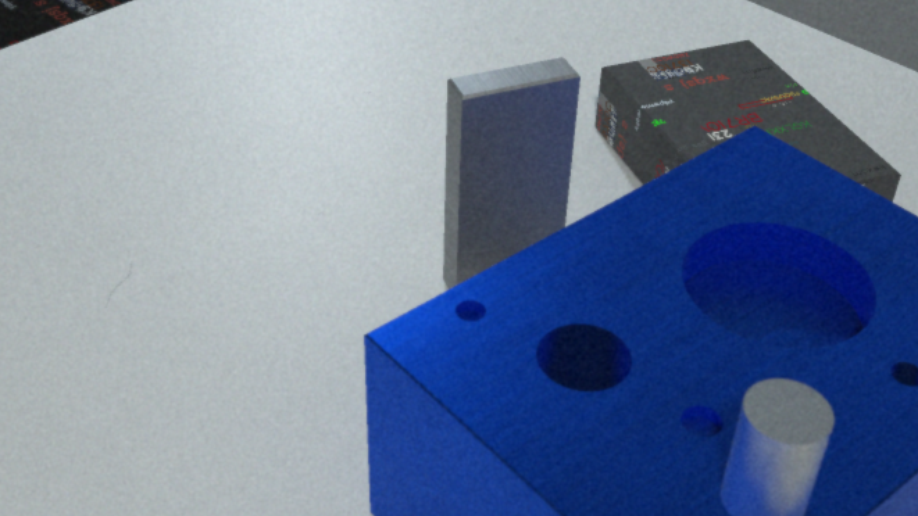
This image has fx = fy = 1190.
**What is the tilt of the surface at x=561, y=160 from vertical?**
0°

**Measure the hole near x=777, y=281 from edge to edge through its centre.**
4 centimeters

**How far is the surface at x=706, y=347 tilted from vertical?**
90°

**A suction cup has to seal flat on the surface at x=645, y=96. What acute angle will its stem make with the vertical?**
0°

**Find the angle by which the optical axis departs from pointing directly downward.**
50°

